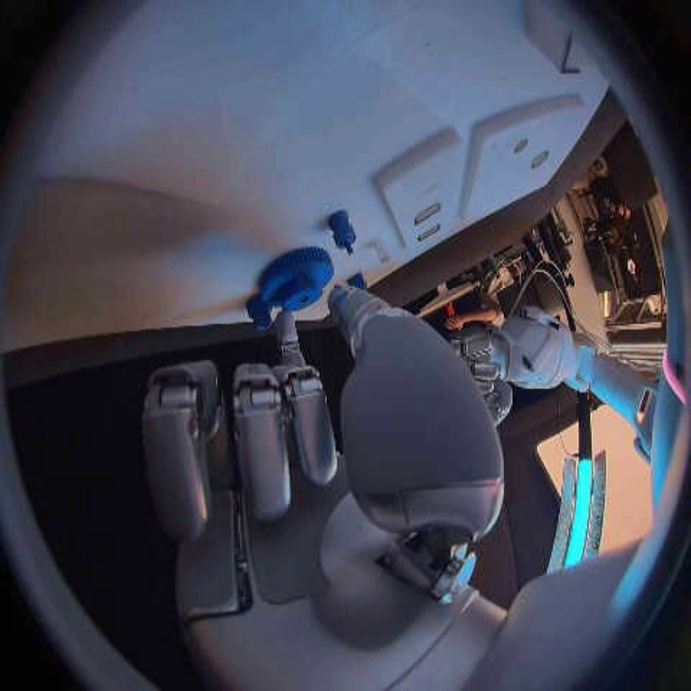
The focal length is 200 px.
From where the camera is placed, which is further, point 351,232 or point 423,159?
point 351,232

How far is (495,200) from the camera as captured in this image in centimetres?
14.1

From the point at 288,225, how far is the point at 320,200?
2.1cm

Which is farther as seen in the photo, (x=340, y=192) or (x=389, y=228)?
(x=389, y=228)

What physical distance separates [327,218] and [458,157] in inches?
3.43

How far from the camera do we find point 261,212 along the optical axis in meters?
0.080

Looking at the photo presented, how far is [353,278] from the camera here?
208mm

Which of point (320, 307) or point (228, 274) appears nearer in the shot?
point (228, 274)

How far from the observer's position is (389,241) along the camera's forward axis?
0.544ft

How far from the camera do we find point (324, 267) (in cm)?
13.2

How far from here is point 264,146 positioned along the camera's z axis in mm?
51

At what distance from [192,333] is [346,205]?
164mm

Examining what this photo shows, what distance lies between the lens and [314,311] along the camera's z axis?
260mm

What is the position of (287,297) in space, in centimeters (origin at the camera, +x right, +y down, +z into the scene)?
(-3.8, -2.8, 13.4)

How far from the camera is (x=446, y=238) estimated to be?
0.212m

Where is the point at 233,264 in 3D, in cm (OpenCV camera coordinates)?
(-6.3, -3.9, 10.2)

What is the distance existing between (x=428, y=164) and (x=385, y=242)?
8.4 cm

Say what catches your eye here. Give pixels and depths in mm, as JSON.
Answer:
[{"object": "gear", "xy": [295, 278], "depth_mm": 127}]
